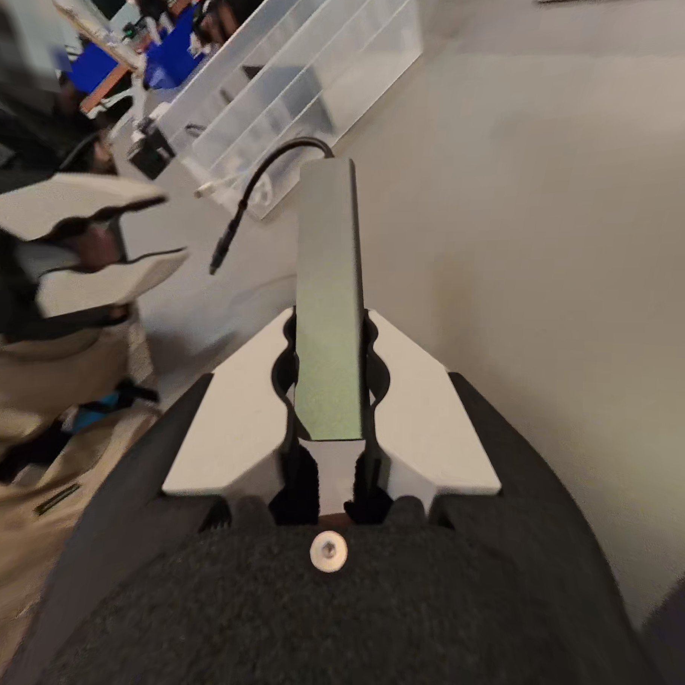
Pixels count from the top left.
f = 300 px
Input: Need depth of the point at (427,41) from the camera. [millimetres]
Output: That's 362 mm.
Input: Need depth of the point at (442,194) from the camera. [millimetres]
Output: That's 247 mm.
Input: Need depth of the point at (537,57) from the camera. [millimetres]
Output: That's 263 mm.
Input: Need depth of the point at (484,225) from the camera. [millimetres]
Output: That's 217 mm.
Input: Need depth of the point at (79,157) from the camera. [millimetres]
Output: That's 1309 mm.
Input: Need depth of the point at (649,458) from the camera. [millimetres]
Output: That's 130 mm.
